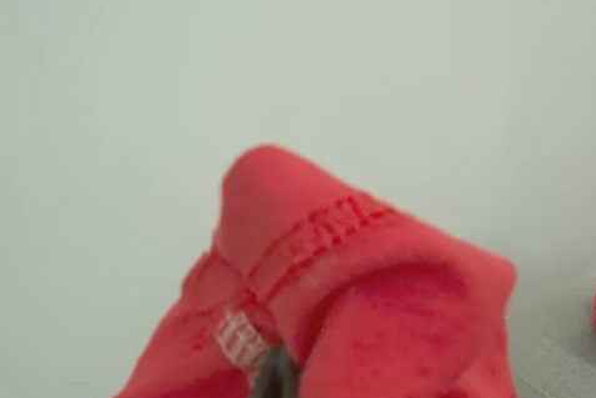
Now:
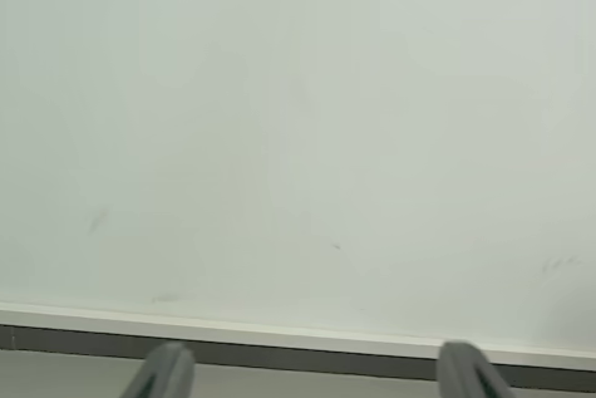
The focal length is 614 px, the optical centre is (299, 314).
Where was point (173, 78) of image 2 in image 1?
out of view
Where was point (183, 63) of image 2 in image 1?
out of view
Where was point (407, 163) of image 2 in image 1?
[117, 292]
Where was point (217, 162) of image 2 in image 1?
out of view
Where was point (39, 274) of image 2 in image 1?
out of view
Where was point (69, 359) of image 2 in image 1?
out of view
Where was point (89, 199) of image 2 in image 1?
out of view
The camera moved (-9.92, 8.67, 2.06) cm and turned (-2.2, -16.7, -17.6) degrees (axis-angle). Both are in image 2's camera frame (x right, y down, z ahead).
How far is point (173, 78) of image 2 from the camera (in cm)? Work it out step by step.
Match in image 1: out of view, so can't triangulate
Depth ≈ 60.4 cm
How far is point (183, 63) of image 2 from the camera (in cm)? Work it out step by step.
Match in image 1: out of view, so can't triangulate
Depth ≈ 59.6 cm
